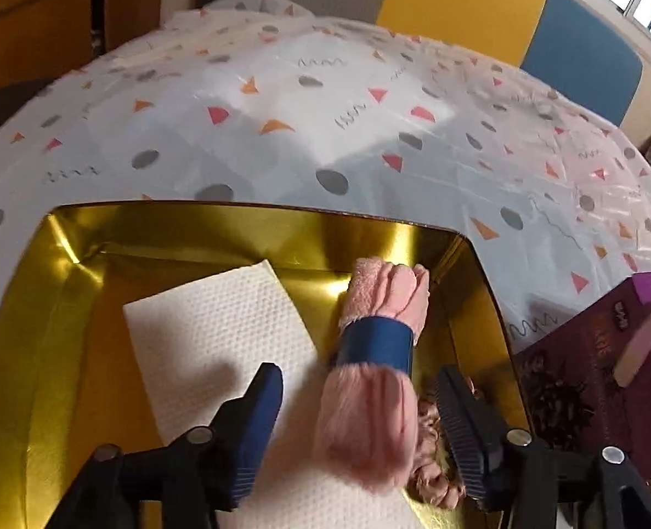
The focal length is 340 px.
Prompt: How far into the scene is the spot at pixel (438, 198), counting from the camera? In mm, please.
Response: 306 mm

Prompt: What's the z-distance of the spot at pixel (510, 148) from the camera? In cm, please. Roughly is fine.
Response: 46 cm

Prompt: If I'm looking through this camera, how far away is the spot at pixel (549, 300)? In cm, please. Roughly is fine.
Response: 26 cm

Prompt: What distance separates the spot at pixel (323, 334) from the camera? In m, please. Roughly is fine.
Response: 0.20 m

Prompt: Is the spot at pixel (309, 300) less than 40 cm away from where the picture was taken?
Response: Yes

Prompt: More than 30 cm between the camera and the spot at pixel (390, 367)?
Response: No

